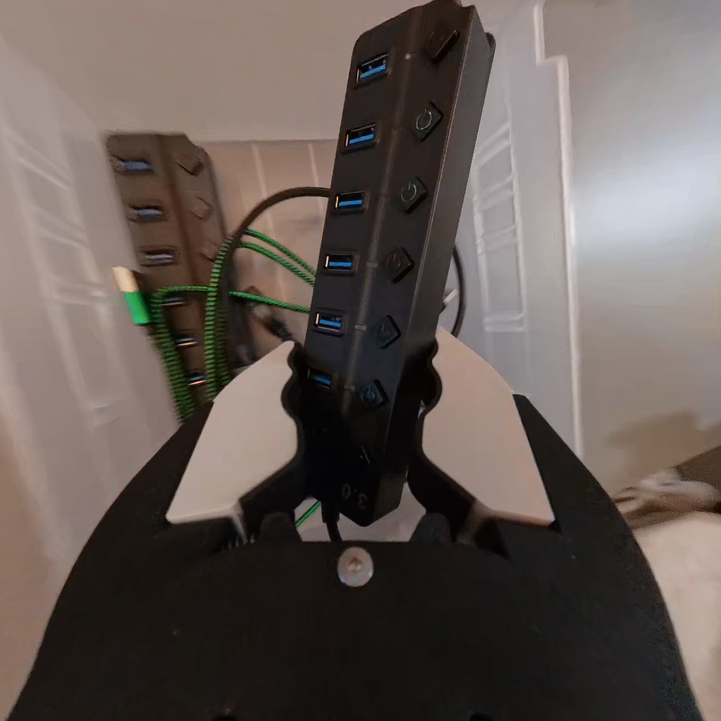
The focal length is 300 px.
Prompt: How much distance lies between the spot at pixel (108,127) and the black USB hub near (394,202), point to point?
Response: Around 17.8 centimetres

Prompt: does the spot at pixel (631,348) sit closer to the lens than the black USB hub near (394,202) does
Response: No

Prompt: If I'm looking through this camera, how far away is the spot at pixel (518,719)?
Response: Around 3.6 centimetres

